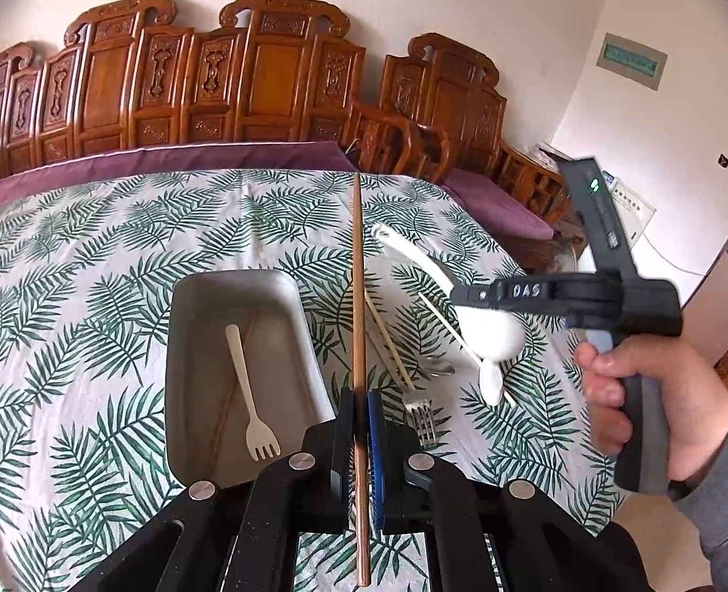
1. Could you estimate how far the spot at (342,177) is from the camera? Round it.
approximately 69 centimetres
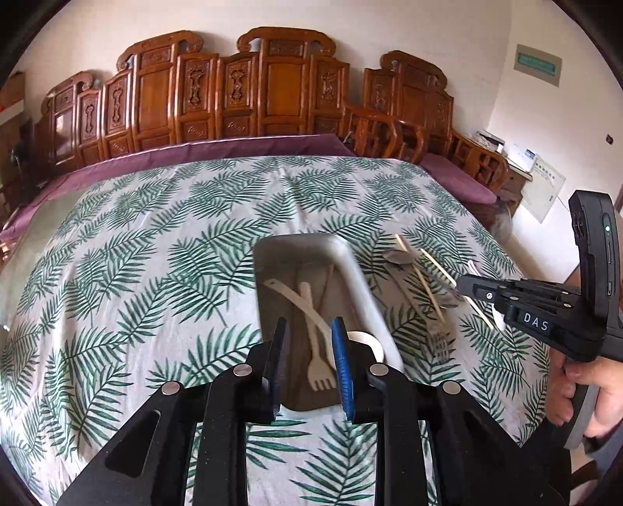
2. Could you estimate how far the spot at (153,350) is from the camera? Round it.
approximately 22 centimetres
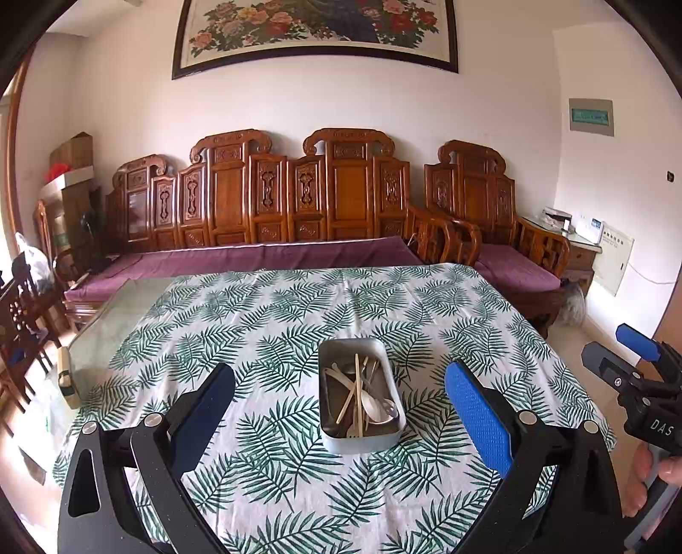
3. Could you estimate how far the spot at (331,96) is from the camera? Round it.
approximately 121 centimetres
